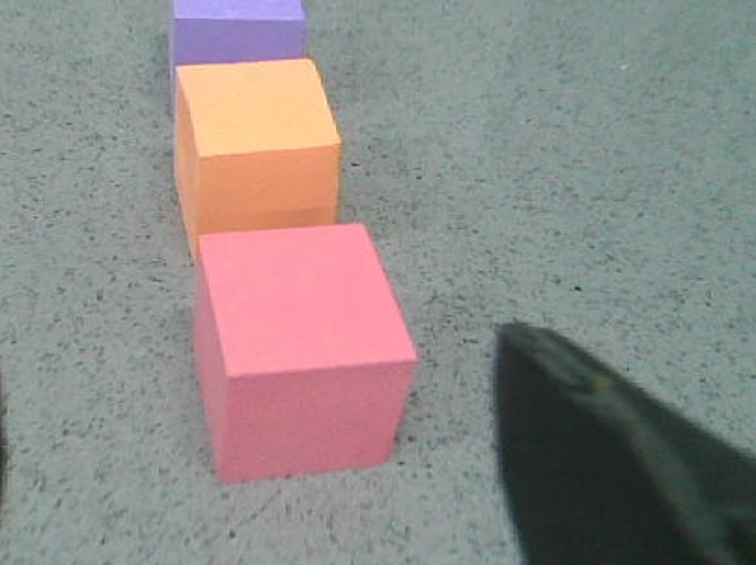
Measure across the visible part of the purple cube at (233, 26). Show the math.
Physical span ≈ 6.2 cm
Endpoints: (170, 26), (305, 26)
Span in pixels = 305 - 170 = 135 px
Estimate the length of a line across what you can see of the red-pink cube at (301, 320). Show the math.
Physical span ≈ 8.2 cm
Endpoints: (291, 230), (319, 470)
Span in pixels = sqrt((319 - 291)^2 + (470 - 230)^2) = 242 px
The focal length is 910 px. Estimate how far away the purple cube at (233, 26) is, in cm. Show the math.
Distance from the camera = focal length * physical span / span in pixels = 910 * 6.2 / 135 = 41.8 cm
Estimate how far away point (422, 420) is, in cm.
33.3
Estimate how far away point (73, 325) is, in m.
0.355
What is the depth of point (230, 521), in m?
0.299
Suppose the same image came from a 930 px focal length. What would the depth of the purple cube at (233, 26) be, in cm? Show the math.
Distance from the camera = focal length * physical span / span in pixels = 930 * 6.2 / 135 = 42.7 cm
